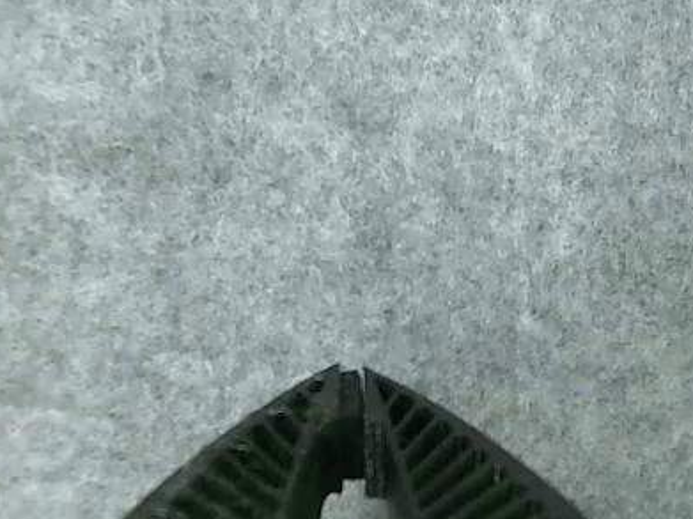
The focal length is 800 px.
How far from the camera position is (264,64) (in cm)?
16.1

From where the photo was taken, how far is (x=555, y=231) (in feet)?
0.507

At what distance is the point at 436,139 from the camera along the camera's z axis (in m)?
0.158

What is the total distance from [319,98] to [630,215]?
6.5 cm

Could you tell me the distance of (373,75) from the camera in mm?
160

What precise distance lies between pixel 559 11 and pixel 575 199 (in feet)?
0.123

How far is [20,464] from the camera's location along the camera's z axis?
6.20 inches

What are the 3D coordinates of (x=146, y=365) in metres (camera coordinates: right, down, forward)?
(-0.038, 0.020, 0.157)

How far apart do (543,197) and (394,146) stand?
3.1 centimetres

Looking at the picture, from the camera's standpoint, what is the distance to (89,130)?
0.162 meters

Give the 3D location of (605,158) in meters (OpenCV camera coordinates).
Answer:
(0.051, -0.020, 0.155)

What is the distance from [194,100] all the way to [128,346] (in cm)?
4.9

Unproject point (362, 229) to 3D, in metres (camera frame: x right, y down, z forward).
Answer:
(0.003, -0.006, 0.157)

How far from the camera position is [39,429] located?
0.158 meters

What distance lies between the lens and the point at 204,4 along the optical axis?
163mm

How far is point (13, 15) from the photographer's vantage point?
0.542ft

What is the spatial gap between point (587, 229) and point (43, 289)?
10.5cm
